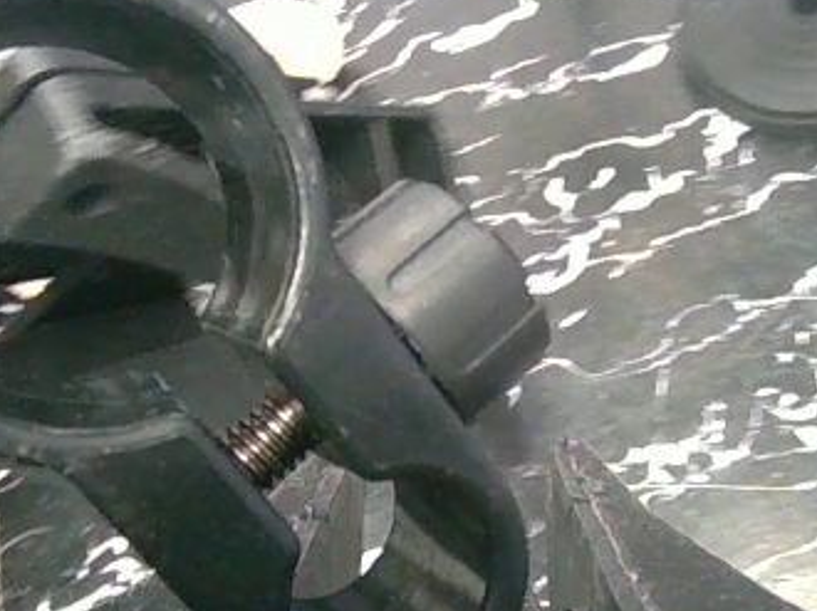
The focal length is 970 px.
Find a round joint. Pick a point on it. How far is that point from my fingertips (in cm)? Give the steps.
Where the fingertips would meet: at (454, 458), depth ≈ 14.9 cm
Round joint: at (439, 270), depth ≈ 9.1 cm
Forward = object depth − fingertip depth = 9.1 − 14.9 = -5.8 cm
Right of the fingertips ≈ -0.1 cm
Down from the fingertips ≈ -2.5 cm
Straight-line distance = √(forward² + right² + down²) = √((-5.8)² + (-0.1)² + (-2.5)²) = 6.3 cm
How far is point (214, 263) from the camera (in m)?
0.160
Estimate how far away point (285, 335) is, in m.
0.078
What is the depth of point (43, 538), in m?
0.448
